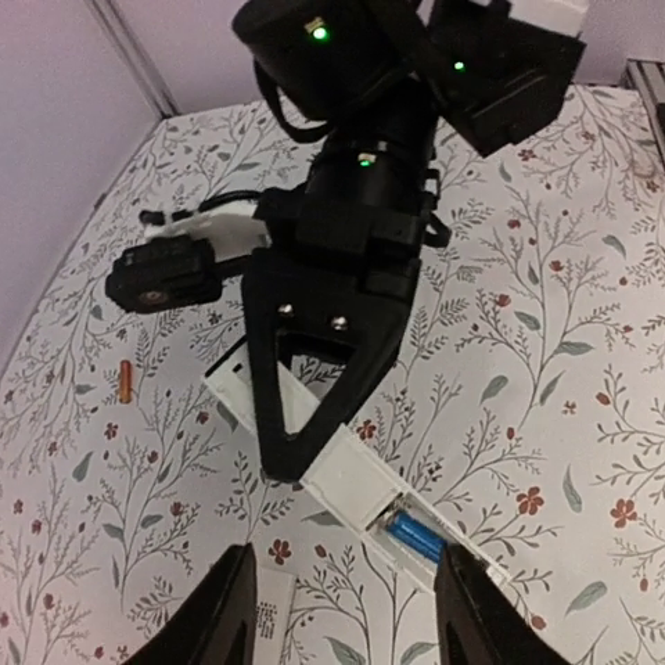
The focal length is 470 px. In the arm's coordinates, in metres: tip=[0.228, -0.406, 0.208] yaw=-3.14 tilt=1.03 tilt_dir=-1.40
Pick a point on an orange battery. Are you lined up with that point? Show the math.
Orange battery: pixel (125, 373)
Where the gripper would land if it went straight down: (408, 582)
Error right in the image ≈ -0.270 m
Error up in the image ≈ 0.177 m
Image right, in the arm's axes = (cos(yaw), sin(yaw)) = (cos(-3.14), sin(-3.14)) = (-1.000, -0.002)
Image up, in the arm's axes = (-sin(yaw), cos(yaw)) = (0.002, -1.000)
Move = error right × image right + error up × image up = -0.270 × (-1.000, -0.002) + 0.177 × (0.002, -1.000) = (0.270, -0.176) m
New position = tip + move = (0.228, -0.406) + (0.270, -0.176) = (0.498, -0.582) m
Length of the move = √(0.270² + (-0.176)²) = 0.322 m
Lined up (within 0.02 m)? 0.322 ≥ 0.02, so no
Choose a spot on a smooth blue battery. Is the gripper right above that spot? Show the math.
Smooth blue battery: pixel (406, 529)
Where the gripper would land if it went straight down: (408, 582)
Error right in the image ≈ 0.001 m
Error up in the image ≈ 0.020 m
Image right, in the arm's axes = (cos(yaw), sin(yaw)) = (cos(-3.14), sin(-3.14)) = (-1.000, -0.002)
Image up, in the arm's axes = (-sin(yaw), cos(yaw)) = (0.002, -1.000)
Move = error right × image right + error up × image up = 0.001 × (-1.000, -0.002) + 0.020 × (0.002, -1.000) = (-0.001, -0.020) m
New position = tip + move = (0.228, -0.406) + (-0.001, -0.020) = (0.227, -0.426) m
Length of the move = √((-0.001)² + (-0.020)²) = 0.02002 m
Lined up (within 0.02 m)? 0.02002 ≥ 0.02, so no
